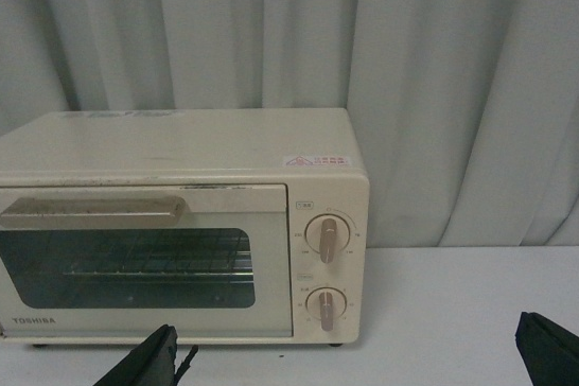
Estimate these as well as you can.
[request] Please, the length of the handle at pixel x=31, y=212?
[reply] Approx. 13.4 centimetres
